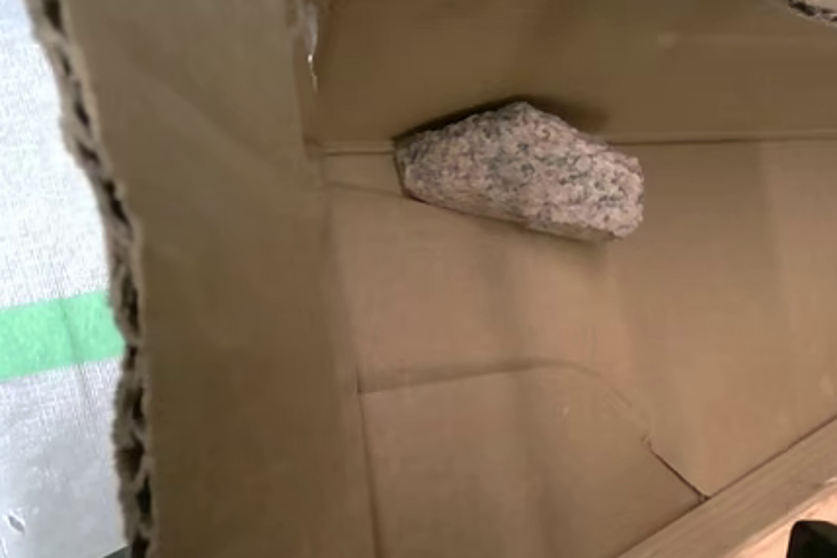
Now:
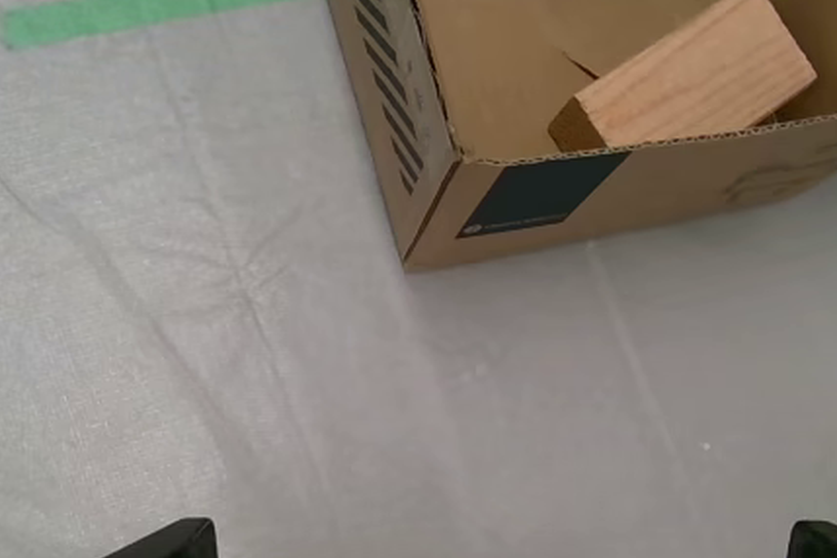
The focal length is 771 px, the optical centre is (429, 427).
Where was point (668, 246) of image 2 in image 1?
out of view
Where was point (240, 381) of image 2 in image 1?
out of view
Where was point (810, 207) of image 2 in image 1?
out of view
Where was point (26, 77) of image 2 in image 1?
out of view
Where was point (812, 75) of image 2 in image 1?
out of view
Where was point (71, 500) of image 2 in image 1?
out of view
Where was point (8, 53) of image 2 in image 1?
out of view
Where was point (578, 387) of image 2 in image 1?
out of view
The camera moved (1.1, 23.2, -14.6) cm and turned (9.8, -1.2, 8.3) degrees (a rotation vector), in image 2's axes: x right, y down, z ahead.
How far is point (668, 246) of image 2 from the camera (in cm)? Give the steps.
In image 1: out of view, so can't triangulate
Depth ≈ 40.1 cm
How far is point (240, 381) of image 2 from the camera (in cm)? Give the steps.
In image 1: out of view, so can't triangulate
Depth ≈ 33.9 cm
